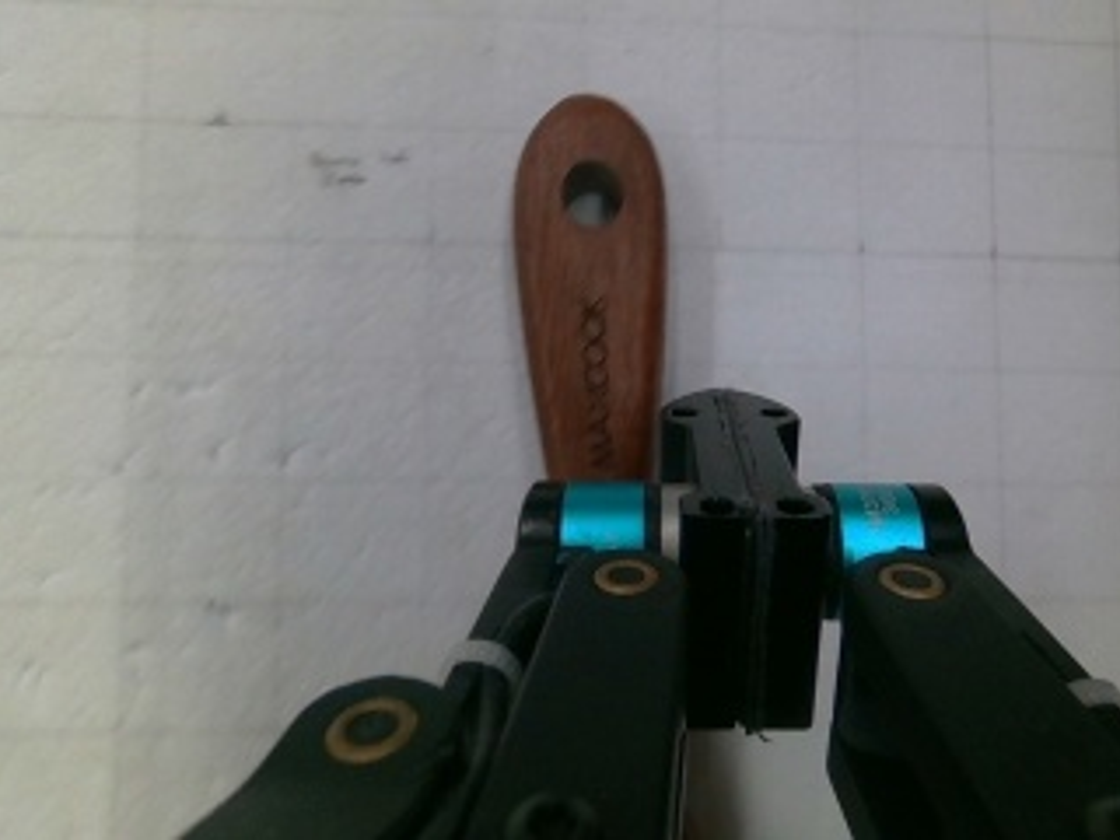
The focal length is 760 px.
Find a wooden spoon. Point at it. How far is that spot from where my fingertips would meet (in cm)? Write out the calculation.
Where the fingertips would meet: at (712, 470), depth ≈ 11.4 cm
Wooden spoon: at (589, 183), depth ≈ 12.0 cm
Forward = object depth - fingertip depth = 12.0 - 11.4 = 0.6 cm
Right of the fingertips ≈ -1.9 cm
Down from the fingertips ≈ -4.5 cm
Total distance = sqrt(forward^2 + right^2 + down^2) = sqrt(0.6^2 + (-1.9)^2 + (-4.5)^2) = 4.9 cm
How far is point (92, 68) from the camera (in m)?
0.123
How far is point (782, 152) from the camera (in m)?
0.130
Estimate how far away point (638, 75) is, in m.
0.129
